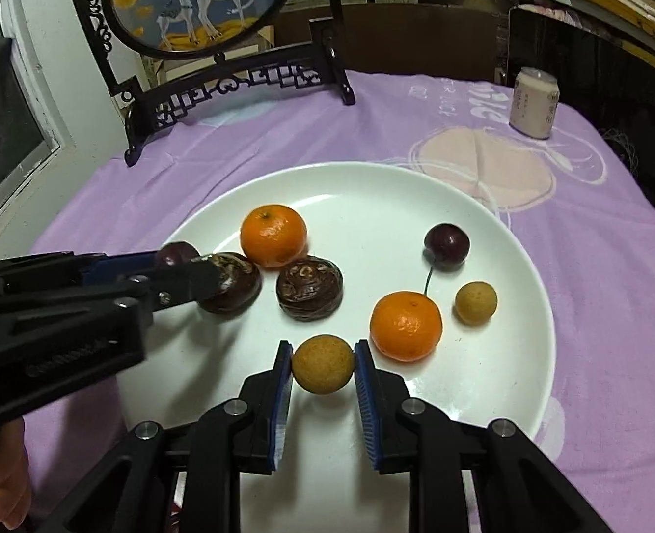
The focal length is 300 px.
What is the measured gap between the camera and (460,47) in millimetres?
761

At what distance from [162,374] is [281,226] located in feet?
0.397

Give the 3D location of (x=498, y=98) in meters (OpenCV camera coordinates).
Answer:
(0.291, -0.288, 0.398)

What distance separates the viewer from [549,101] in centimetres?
26.4

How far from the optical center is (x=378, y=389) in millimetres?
86

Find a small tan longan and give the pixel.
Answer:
(322, 364)

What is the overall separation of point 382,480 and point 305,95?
52.8 centimetres

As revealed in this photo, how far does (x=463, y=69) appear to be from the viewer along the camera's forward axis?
0.816 m

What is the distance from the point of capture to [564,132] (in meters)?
0.314

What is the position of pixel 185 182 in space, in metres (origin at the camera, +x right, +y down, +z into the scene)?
(-0.169, -0.100, 0.322)

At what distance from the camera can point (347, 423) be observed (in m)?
0.140

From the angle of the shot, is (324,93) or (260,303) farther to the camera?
(324,93)

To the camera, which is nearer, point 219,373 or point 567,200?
point 219,373

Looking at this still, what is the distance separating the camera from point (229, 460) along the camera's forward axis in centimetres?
5.5

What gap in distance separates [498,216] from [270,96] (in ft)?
1.381

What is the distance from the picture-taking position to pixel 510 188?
24.1 cm

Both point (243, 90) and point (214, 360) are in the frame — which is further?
point (243, 90)

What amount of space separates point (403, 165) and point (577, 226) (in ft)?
0.598

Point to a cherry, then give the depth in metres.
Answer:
(446, 243), 0.177 metres
